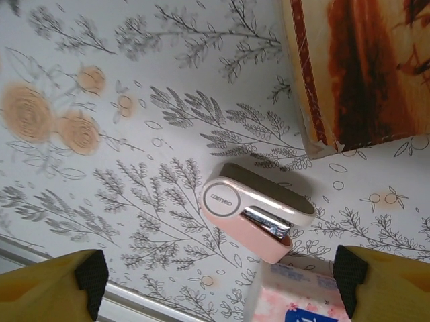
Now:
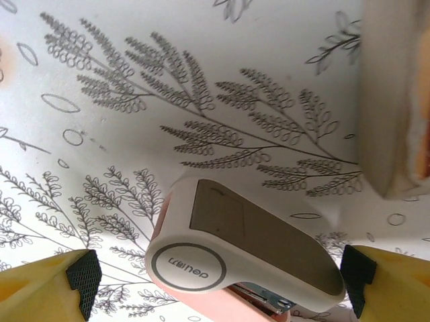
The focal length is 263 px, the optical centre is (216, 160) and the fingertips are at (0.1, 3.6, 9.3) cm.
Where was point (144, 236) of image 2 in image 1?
[189, 202]
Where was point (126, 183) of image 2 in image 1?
[181, 167]
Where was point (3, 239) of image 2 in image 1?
[110, 207]
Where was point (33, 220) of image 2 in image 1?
[129, 193]
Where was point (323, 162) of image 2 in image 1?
[285, 149]
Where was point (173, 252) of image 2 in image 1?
[213, 189]
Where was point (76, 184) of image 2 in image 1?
[155, 169]
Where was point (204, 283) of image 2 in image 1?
[230, 209]
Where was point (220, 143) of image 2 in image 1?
[229, 141]
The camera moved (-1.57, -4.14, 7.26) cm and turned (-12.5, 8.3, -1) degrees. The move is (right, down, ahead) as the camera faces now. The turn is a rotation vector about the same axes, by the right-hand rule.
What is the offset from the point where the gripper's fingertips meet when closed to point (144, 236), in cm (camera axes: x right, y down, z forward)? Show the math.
Same point in image 1: (189, 202)
Lens distortion: small
Without the rotation = (189, 202) rotated by (12.5, -8.3, 1) degrees = (150, 144)
Disparity in y = 144 - 236 = -92 px
Pixels from centre = 144 - 160 = -16 px
Depth = (focal length × move down - pixels from centre × move ahead) / disparity = (263 × (-4.14) - (-16) × 7.26) / (-92) = (-1088.82 - (-116.16)) / (-92) = -972.66 / (-92) = 10.6 cm
Right of the camera = (x - centre x) × depth / focal length = (144 - 216) × 10.6 / 263 = -2.9 cm
Down from the camera = (y - centre y) × depth / focal length = (236 - 160) × 10.6 / 263 = 3.1 cm
Offset = (right, down, depth) - fingertips = (-2.9, 3.1, 10.6) - (0.1, 3.6, 9.3) = (-3.0, -0.5, 1.3) cm
Would closing now pinch that exact spot? maybe
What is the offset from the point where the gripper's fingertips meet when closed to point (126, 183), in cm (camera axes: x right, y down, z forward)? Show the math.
Same point in image 1: (181, 167)
Lens distortion: small
Without the rotation = (181, 167) rotated by (12.5, -8.3, 1) degrees = (140, 107)
Disparity in y = 107 - 183 = -76 px
Pixels from centre = 107 - 160 = -53 px
Depth = (focal length × move down - pixels from centre × move ahead) / disparity = (263 × (-4.14) - (-53) × 7.26) / (-76) = (-1088.82 - (-384.78)) / (-76) = -704.04 / (-76) = 9.3 cm
Right of the camera = (x - centre x) × depth / focal length = (126 - 216) × 9.3 / 263 = -3.2 cm
Down from the camera = (y - centre y) × depth / focal length = (183 - 160) × 9.3 / 263 = 0.8 cm
Offset = (right, down, depth) - fingertips = (-3.2, 0.8, 9.3) - (0.1, 3.6, 9.3) = (-3.3, -2.8, 0.0) cm
Would closing now pinch that exact spot? no
